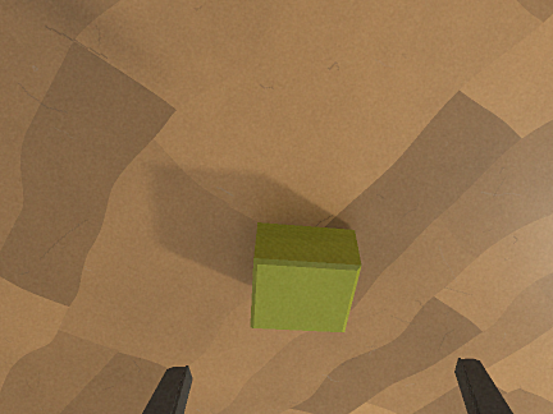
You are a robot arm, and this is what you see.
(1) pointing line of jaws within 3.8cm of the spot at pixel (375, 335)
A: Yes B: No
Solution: B
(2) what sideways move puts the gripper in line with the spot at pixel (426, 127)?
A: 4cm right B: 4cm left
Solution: A
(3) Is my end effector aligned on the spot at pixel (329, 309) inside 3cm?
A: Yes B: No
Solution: A
